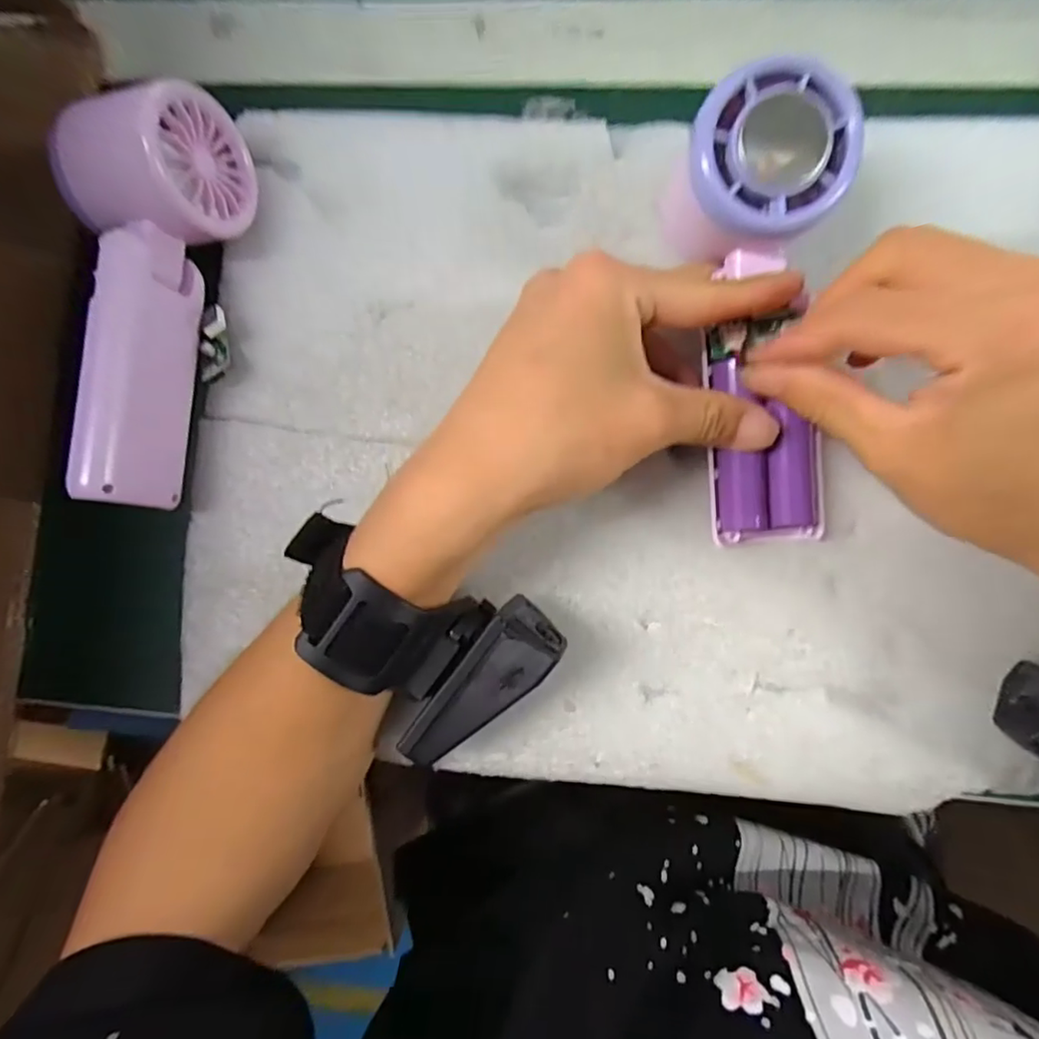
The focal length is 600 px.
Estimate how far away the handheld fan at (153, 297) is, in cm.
24.3
